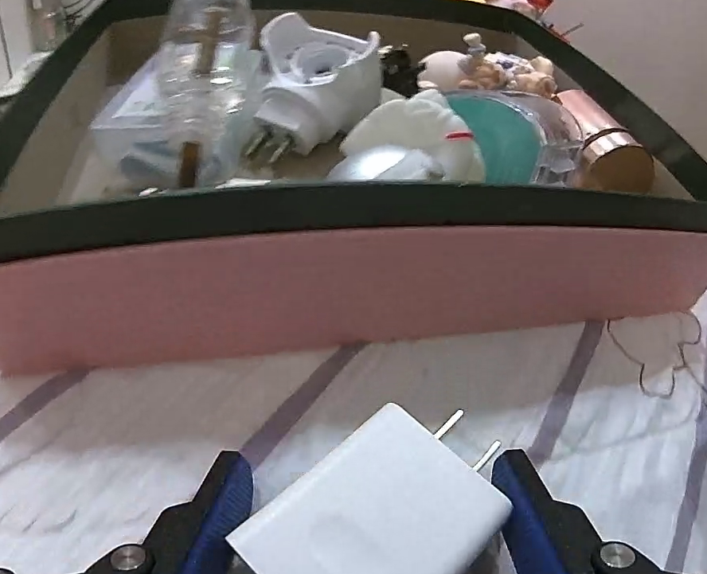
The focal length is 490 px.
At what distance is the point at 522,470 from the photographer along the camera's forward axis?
3.79 inches

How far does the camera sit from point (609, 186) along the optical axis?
198 millimetres

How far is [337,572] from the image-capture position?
0.08m

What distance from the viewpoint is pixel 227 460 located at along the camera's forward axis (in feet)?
0.34

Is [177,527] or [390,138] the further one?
[390,138]

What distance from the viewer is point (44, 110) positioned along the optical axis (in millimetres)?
163

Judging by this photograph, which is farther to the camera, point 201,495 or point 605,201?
point 605,201

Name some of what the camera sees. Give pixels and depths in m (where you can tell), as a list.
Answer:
- white plug [300,105]: 0.192 m
- clear bottle [208,57]
- white power adapter [372,535]: 0.086 m

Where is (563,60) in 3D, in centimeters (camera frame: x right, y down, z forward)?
(12.6, -14.2, 25.8)

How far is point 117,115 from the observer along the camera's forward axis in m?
0.17

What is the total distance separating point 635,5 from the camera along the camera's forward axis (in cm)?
116.4

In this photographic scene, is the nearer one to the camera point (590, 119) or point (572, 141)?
point (572, 141)

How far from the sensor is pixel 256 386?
0.446ft

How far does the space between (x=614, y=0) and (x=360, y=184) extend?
1.57m

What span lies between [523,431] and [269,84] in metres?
0.17

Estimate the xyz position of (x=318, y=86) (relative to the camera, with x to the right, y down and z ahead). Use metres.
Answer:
(-0.014, -0.082, 0.189)

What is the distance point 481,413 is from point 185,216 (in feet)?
0.32

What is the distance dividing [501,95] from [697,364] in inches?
5.22
